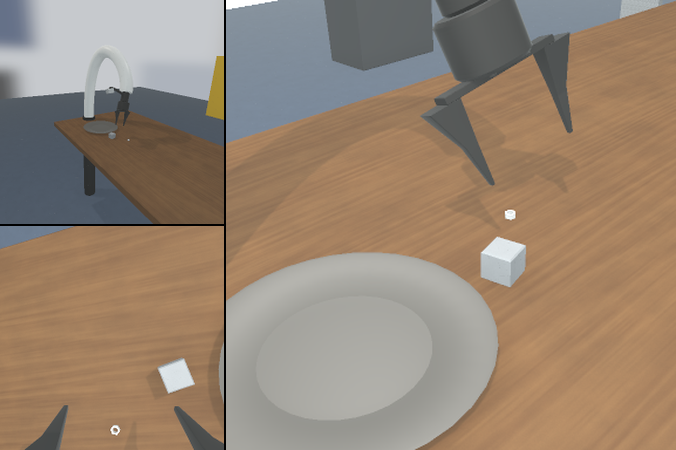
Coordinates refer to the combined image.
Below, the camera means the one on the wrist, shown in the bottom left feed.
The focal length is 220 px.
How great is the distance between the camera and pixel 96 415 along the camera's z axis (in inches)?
10.26

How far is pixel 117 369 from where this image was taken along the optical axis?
259 millimetres

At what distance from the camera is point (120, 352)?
0.850 ft

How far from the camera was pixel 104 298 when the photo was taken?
0.875ft

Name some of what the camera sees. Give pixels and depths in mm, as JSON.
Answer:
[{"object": "cube", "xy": [175, 375], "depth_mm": 219}]

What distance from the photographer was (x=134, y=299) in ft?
0.851

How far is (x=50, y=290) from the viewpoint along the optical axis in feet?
0.925

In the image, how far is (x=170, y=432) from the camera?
24.2cm

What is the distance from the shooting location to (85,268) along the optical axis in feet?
0.898
